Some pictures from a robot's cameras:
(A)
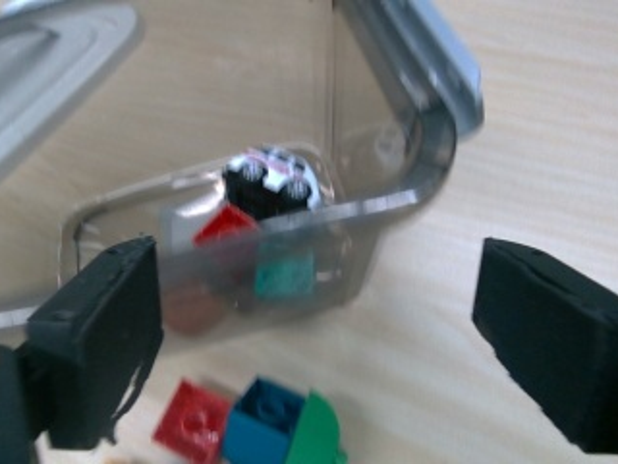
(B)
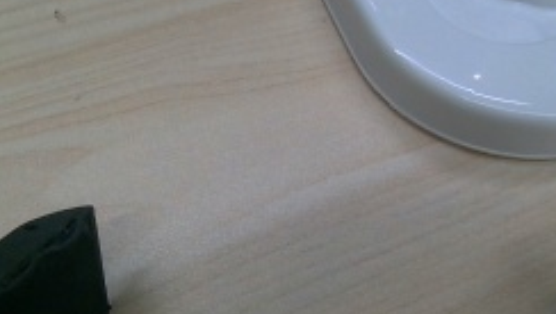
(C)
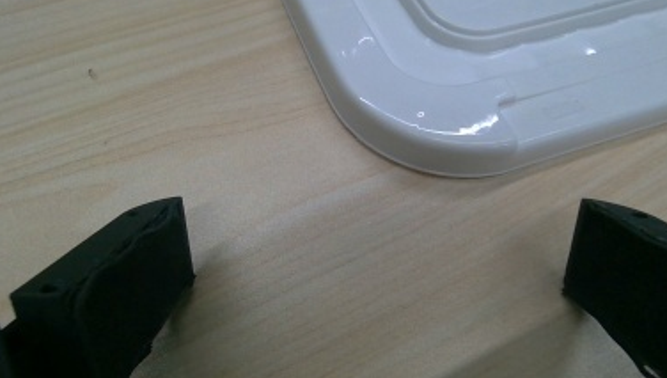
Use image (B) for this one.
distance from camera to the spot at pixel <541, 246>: 3.9 in
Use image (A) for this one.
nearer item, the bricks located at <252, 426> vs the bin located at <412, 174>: the bin
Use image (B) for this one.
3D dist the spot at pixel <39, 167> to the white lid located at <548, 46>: 4.7 in
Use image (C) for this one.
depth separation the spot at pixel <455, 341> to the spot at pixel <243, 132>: 1.1 in
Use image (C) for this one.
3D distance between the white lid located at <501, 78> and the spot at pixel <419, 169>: 1.4 in
